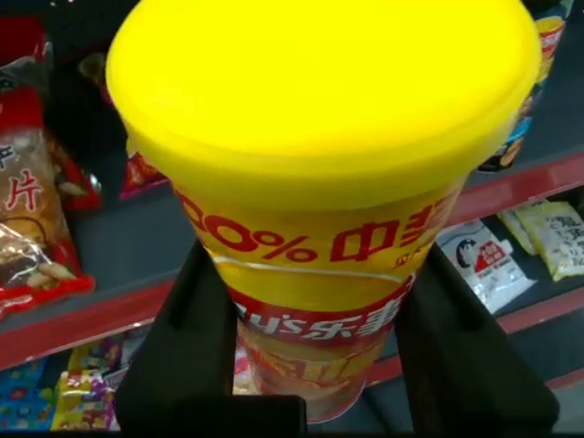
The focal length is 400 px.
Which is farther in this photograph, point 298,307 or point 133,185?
point 133,185

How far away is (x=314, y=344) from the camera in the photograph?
90 millimetres

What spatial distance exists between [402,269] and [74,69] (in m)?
0.60

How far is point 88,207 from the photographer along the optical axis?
54.4 centimetres

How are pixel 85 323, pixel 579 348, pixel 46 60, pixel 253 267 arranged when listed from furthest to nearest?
pixel 579 348
pixel 46 60
pixel 85 323
pixel 253 267

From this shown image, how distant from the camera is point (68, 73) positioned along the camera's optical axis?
1.791 feet

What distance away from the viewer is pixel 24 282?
0.42 metres

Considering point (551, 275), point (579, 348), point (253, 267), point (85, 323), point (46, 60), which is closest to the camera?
point (253, 267)

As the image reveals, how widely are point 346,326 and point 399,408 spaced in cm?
114.0

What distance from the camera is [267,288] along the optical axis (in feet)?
0.24

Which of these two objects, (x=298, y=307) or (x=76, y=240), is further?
(x=76, y=240)

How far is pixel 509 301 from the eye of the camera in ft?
2.66

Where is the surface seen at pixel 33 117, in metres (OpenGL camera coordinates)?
(-0.323, 0.127, -0.485)

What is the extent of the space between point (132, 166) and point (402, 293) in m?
0.51

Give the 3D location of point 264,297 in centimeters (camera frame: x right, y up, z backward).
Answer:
(-0.5, -1.5, -7.6)

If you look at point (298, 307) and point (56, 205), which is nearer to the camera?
point (298, 307)

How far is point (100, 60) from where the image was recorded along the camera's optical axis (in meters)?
0.52

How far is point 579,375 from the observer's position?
110.1cm

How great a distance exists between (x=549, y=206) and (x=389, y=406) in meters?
0.65

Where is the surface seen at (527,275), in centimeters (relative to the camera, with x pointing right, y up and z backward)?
(49.9, -12.1, -85.2)

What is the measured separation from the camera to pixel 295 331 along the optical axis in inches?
3.35

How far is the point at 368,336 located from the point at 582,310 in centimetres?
140.7

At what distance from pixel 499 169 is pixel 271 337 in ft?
1.50
